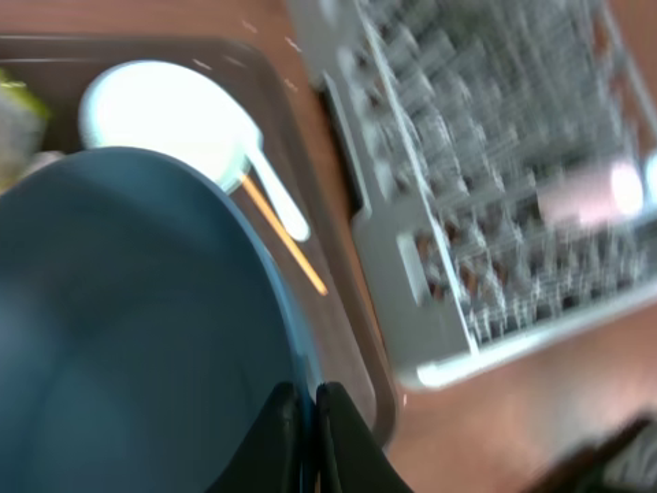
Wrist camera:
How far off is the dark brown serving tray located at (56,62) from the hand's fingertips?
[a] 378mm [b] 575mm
a
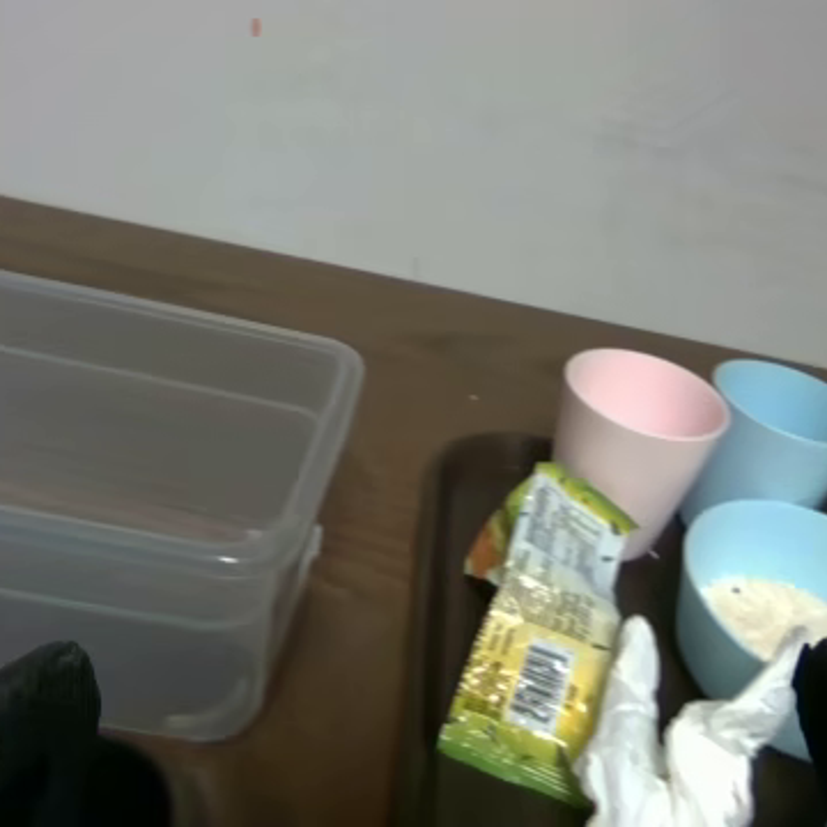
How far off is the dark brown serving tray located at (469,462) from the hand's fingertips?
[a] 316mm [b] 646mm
a
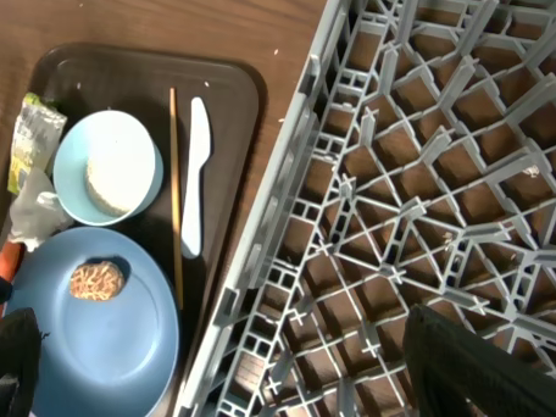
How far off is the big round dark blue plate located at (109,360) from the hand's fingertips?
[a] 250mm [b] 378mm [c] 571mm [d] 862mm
b
